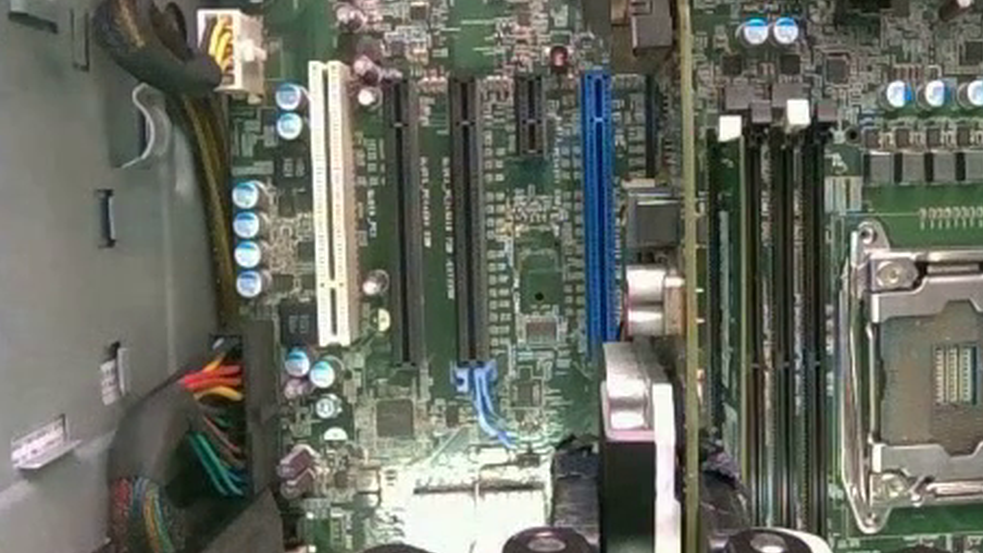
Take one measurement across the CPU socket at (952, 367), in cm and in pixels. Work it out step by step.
Real span ≈ 8.3 cm
Edge pixels: (950, 248), (956, 501)
Span in the image = √((956 − 950)² + (501 − 248)²) = 253 px
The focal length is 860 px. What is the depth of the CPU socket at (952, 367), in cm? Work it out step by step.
Distance from the camera = focal length × real span / span in the image = 860 × 8.3 / 253 = 28.2 cm
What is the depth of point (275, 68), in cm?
26.7
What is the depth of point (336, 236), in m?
0.258
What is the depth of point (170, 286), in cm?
24.2
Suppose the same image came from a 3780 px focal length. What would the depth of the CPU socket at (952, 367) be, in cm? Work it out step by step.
Distance from the camera = focal length × real span / span in the image = 3780 × 8.3 / 253 = 124.0 cm
